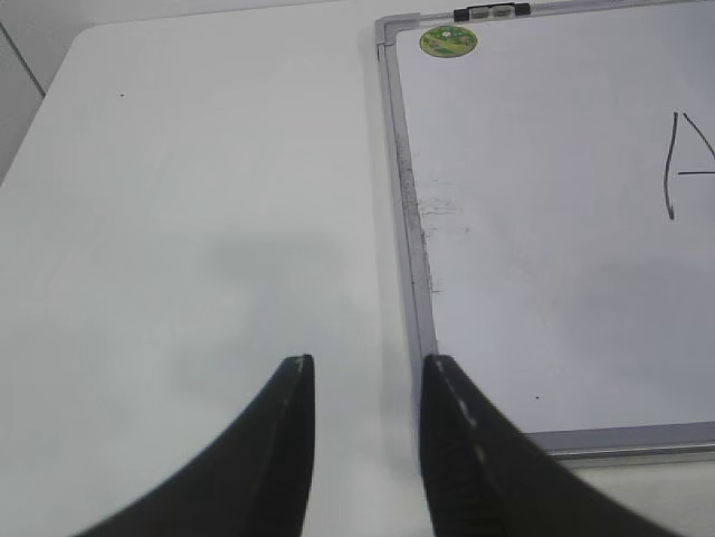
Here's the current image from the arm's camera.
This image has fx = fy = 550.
Query: depth from camera for point (379, 430)
[m]
Result: It's 0.303 m away.
Query: So how far is point (118, 380) from point (169, 356)? [m]
Result: I get 0.031 m.
Query: Compare the depth of point (154, 200) and point (189, 308); which is closer to the camera?
Result: Point (189, 308), it seems.
Query: Kindly provide the distance between point (12, 340) and point (572, 49). [m]
Result: The distance is about 0.504 m.
Query: What's the camera's distance to point (169, 356)? [m]
Result: The depth is 0.343 m.
Query: Tell me how far into the scene point (118, 380) sits, measured from the camera. [m]
Result: Maybe 0.335 m.
